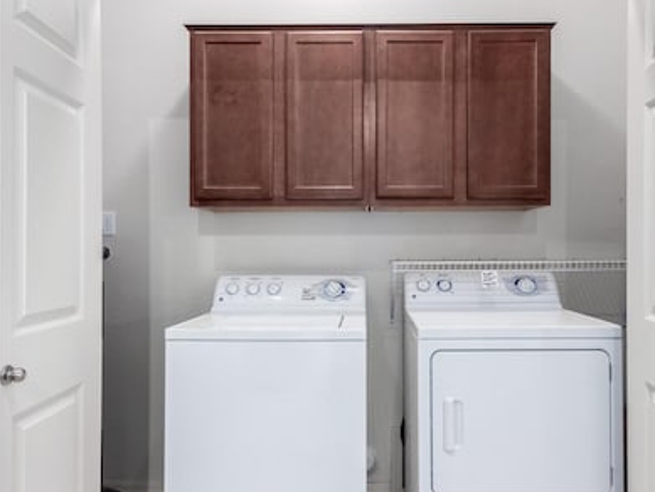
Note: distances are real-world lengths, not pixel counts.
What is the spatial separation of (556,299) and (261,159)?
1.42 m

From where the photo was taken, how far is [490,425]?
1.86m

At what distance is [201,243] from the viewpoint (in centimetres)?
286

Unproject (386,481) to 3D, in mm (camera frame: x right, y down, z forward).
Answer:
(288, 1132, 2806)

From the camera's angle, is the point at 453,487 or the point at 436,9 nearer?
the point at 453,487

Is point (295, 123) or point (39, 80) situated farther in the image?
point (295, 123)

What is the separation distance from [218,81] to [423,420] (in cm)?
160

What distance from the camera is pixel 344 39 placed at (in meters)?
2.49

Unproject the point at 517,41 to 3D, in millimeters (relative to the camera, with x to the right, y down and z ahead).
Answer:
(809, -867, 2446)

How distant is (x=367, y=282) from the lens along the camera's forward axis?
9.19 feet

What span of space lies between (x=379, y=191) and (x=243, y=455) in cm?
120

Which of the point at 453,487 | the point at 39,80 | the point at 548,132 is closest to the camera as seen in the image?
the point at 39,80

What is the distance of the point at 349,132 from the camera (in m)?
2.51

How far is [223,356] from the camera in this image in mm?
1902

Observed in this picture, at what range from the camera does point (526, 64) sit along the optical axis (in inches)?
96.3

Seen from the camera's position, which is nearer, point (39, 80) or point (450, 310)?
point (39, 80)

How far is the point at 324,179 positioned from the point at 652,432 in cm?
155

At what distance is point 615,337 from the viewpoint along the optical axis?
185cm

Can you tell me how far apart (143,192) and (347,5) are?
4.34 ft

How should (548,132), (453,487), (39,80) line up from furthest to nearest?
(548,132) → (453,487) → (39,80)

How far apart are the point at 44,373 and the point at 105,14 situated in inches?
82.6

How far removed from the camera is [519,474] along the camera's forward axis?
1.85 metres

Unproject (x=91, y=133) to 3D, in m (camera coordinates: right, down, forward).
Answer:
(-0.65, -0.31, 1.67)
